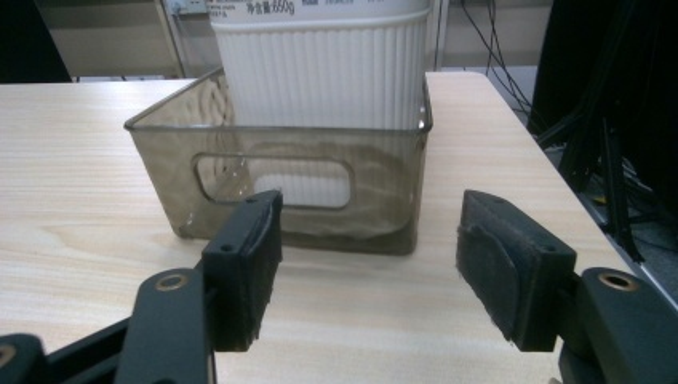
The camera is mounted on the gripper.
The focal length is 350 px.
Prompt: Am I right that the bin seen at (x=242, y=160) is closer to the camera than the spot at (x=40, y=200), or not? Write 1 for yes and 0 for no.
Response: 1

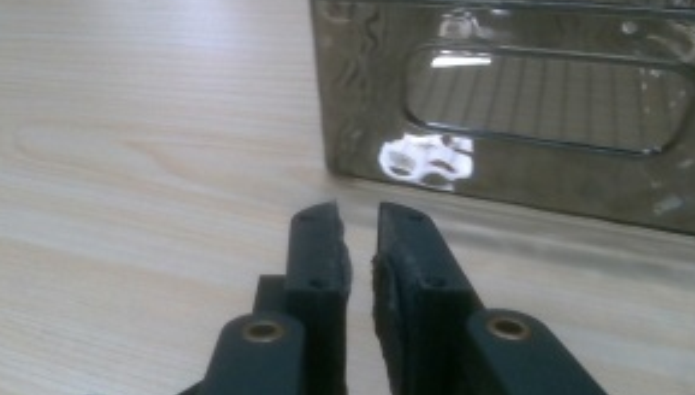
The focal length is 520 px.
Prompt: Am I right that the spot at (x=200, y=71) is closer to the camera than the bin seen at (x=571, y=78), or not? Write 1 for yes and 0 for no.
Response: 0

